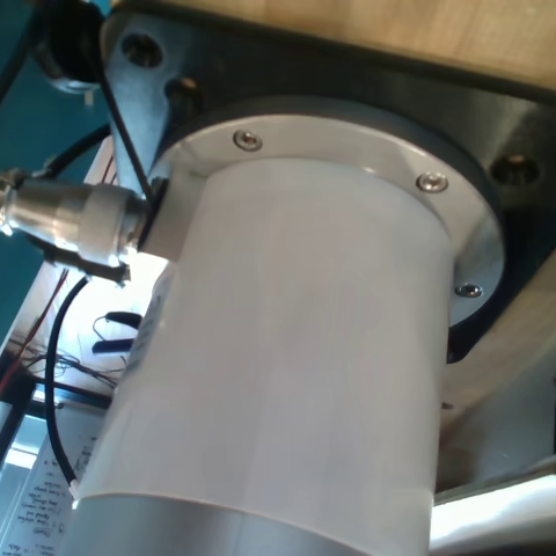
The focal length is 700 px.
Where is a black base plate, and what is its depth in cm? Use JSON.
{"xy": [182, 63], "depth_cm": 20.1}
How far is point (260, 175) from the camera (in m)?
0.20
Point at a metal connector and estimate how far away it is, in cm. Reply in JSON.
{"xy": [89, 220], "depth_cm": 21.8}
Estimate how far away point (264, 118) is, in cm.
19.6
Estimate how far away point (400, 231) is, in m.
0.20
